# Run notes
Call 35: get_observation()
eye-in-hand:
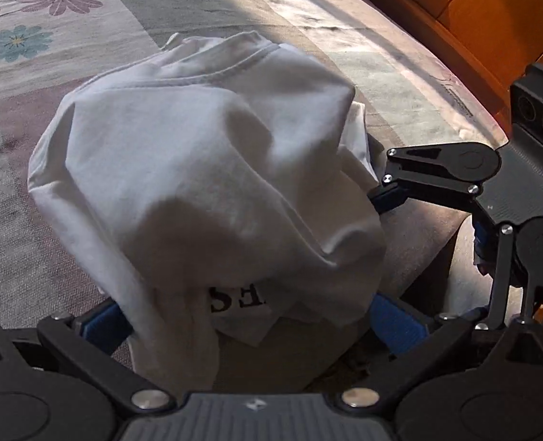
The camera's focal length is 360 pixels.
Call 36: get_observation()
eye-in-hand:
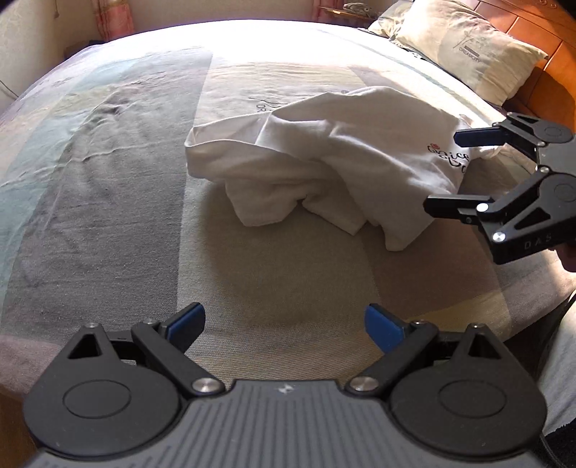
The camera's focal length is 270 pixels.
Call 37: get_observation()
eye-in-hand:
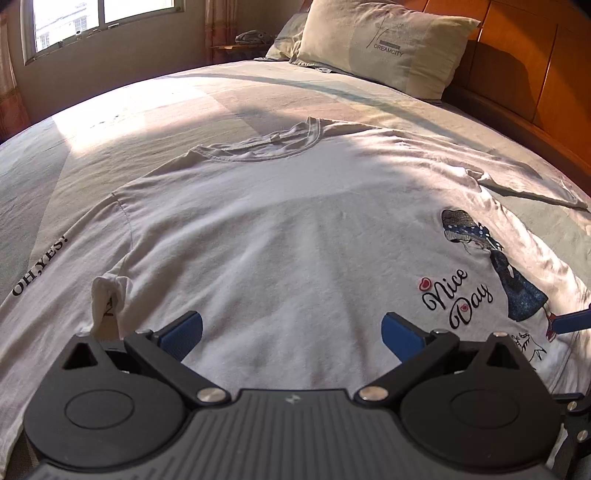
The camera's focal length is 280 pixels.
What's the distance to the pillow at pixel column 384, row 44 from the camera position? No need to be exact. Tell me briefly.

Approximately 66 cm.

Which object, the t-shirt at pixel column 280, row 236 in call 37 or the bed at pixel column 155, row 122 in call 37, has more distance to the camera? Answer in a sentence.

The bed is the farther one.

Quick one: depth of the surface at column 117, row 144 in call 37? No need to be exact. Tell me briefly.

Looks like 40 cm.

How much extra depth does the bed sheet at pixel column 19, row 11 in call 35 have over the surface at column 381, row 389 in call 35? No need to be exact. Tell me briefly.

Close to 20 cm.

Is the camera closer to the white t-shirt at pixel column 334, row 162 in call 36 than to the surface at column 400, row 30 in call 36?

yep

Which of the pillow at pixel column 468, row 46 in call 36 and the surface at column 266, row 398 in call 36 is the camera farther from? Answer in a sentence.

The pillow at pixel column 468, row 46 in call 36, it's more distant.

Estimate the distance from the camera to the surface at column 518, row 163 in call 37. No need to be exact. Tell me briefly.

About 41 cm.

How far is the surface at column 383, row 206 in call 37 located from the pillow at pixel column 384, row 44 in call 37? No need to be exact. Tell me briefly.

~74 cm

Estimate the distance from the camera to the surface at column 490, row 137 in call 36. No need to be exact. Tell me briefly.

Depth: 19 cm.

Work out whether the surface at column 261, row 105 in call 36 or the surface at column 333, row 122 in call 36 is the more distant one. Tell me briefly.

Probably the surface at column 261, row 105 in call 36.

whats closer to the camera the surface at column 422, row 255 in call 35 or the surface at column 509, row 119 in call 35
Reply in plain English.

The surface at column 422, row 255 in call 35, by the look of it.

